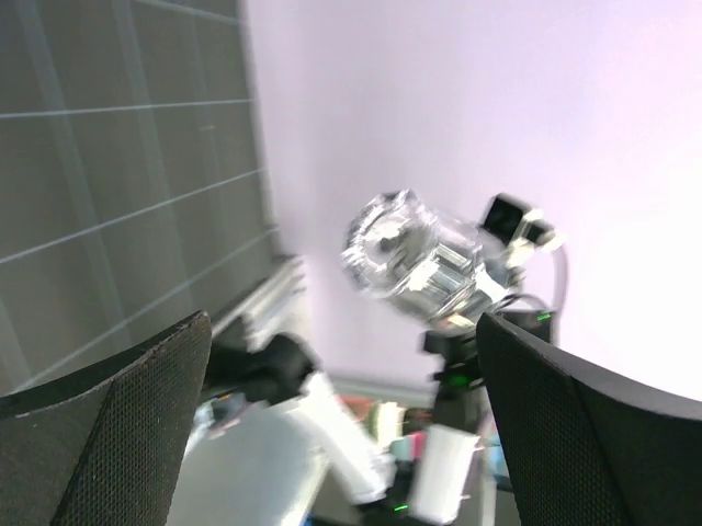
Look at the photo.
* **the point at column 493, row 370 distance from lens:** 13 cm
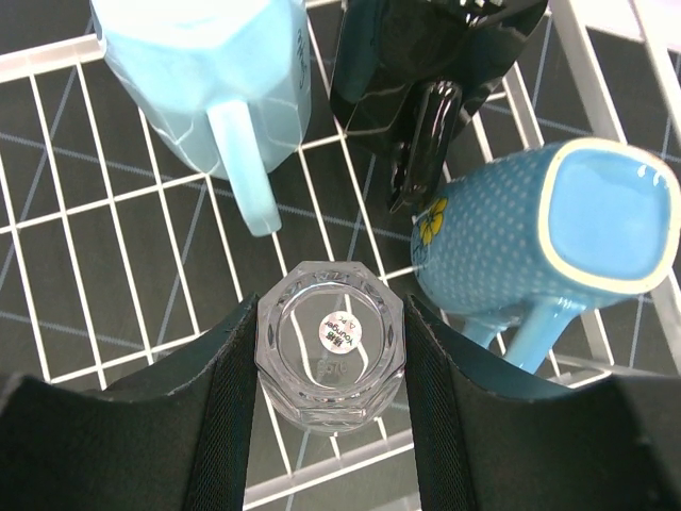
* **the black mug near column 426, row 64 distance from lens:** 15 cm
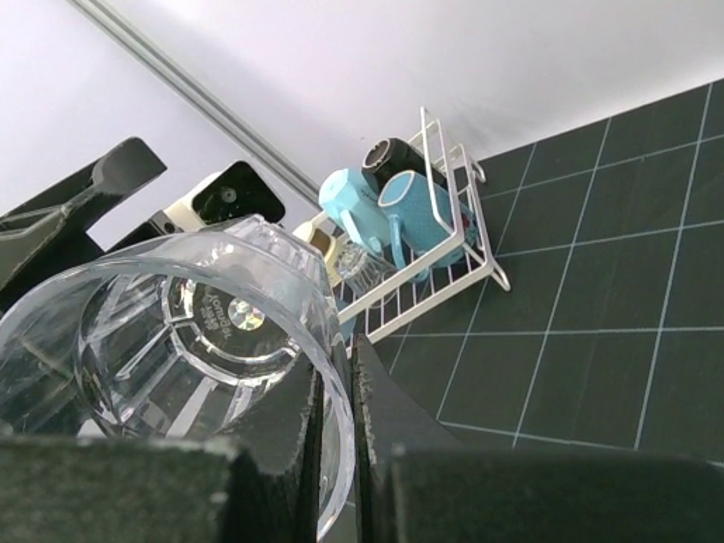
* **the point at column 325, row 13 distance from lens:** 73 cm
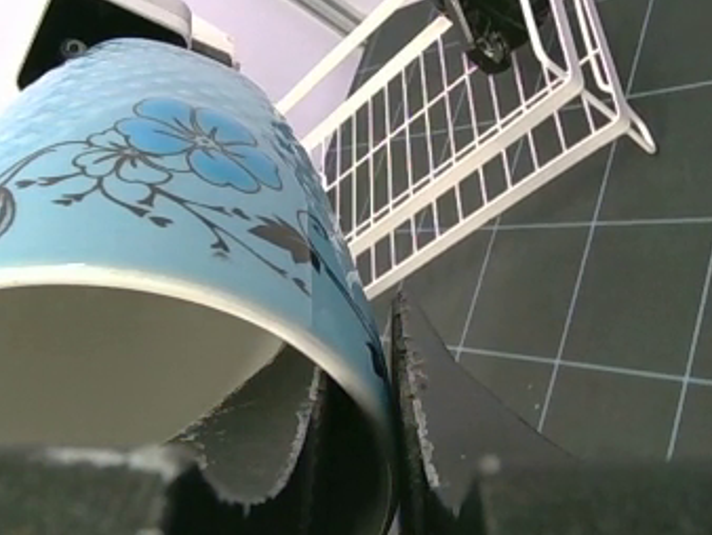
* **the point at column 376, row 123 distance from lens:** 90 cm
